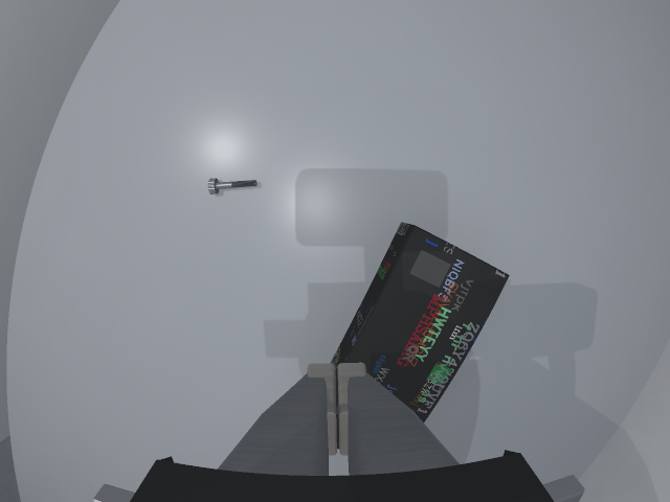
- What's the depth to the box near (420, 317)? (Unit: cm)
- I'd estimate 17.2 cm.
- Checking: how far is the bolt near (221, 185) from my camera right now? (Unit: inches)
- The camera is 7.5 in from the bolt near (221, 185).
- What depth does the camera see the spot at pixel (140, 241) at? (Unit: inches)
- Close to 7.9 in.
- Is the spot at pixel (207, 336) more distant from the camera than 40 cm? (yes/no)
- no
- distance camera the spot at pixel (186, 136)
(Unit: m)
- Around 0.193 m.
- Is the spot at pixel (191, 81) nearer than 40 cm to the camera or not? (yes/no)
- yes
